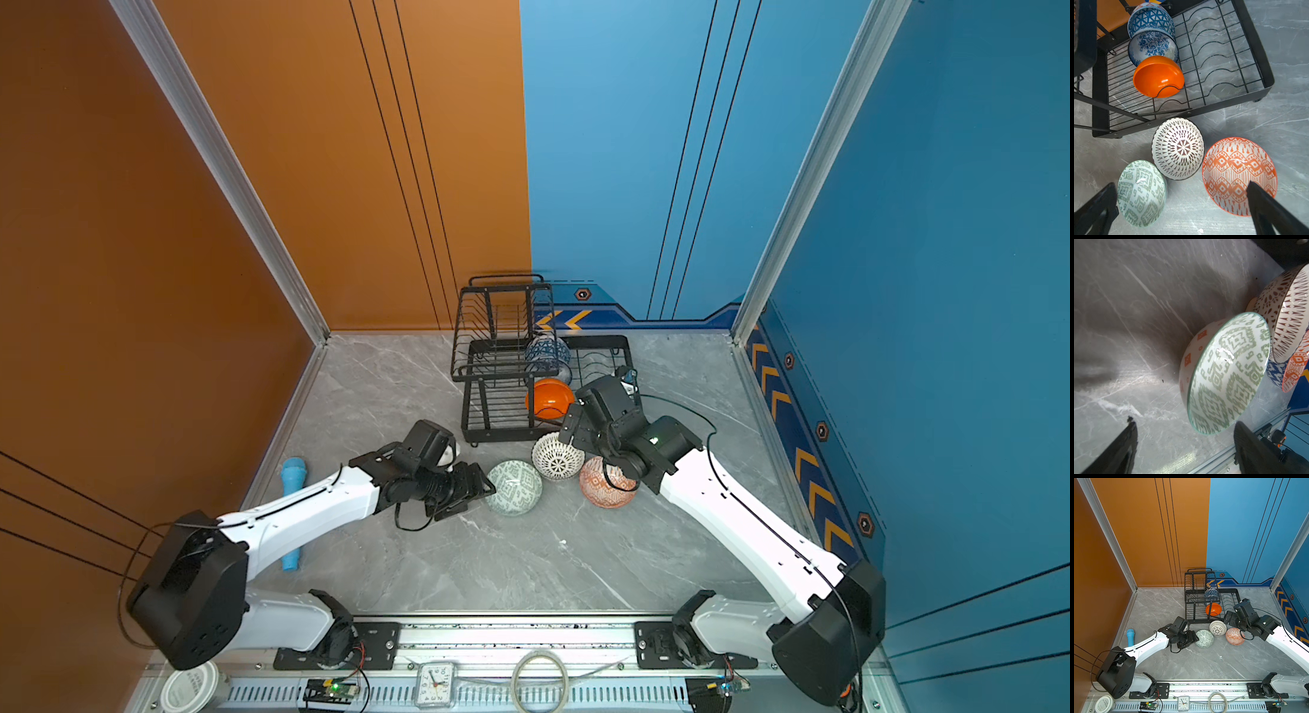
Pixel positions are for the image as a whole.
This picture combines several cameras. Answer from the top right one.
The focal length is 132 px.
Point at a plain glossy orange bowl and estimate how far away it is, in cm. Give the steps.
Pixel: (1159, 75)
Edges: (1133, 76), (1183, 76)
Apparent size = 1183 − 1133 = 50 px
Actual size ≈ 10.7 cm
Depth = focal length × actual size ÷ apparent size = 132 × 10.7 ÷ 50 = 28.2 cm
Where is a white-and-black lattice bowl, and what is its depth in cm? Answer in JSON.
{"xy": [1178, 148], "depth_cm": 30.8}
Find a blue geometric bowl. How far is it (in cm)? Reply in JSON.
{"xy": [1150, 20], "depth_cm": 28.7}
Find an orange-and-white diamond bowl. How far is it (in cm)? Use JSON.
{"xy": [1238, 175], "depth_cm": 26.2}
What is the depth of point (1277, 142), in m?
0.258
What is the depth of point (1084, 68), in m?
0.119
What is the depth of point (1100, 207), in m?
0.075
